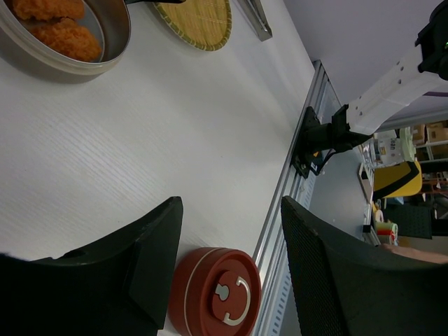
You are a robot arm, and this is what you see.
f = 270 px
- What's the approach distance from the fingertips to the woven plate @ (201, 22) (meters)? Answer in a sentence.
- In the gripper's forward direction, the gap from the tips to the woven plate @ (201, 22) measures 0.362 m.
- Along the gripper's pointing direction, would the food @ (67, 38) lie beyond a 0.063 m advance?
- yep
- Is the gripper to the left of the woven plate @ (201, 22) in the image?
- nope
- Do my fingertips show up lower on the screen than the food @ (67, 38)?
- Yep.
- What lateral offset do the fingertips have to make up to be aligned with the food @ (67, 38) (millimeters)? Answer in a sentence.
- I need to move sideways to line up with the food @ (67, 38), and the move is 143 mm to the left.
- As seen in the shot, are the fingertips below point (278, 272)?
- Nope.
